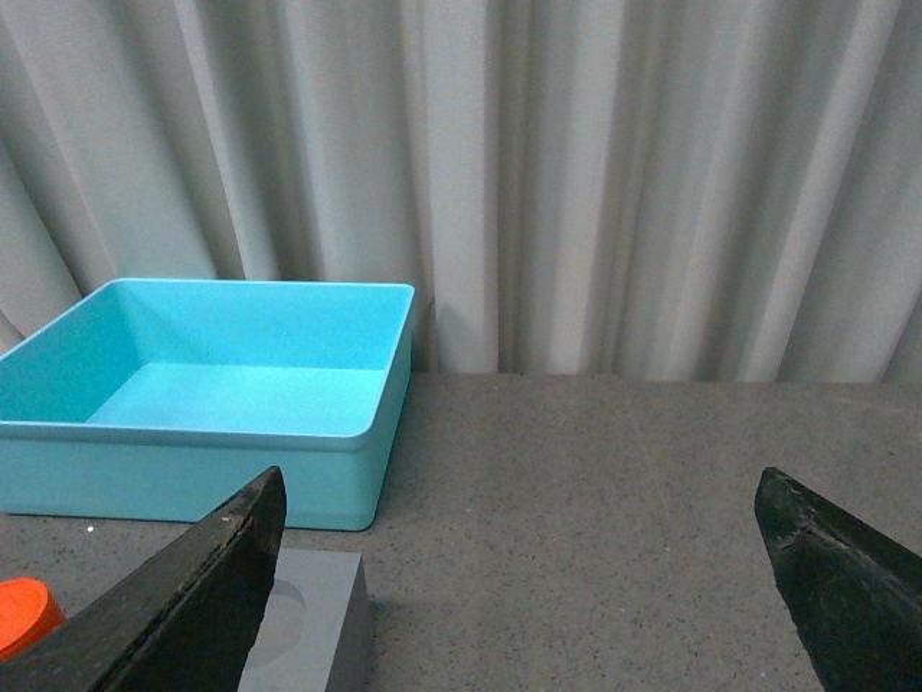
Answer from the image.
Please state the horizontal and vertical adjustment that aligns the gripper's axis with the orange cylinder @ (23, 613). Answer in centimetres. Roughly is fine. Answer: Left: 23 centimetres, then down: 19 centimetres
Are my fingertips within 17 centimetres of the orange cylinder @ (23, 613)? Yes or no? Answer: No
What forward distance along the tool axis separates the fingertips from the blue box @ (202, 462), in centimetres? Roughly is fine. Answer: 23 centimetres
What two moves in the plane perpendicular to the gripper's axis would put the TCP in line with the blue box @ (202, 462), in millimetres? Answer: Left: 188 millimetres, then down: 193 millimetres
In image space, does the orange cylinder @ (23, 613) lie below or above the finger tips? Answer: Below
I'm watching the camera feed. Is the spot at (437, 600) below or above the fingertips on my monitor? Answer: Below
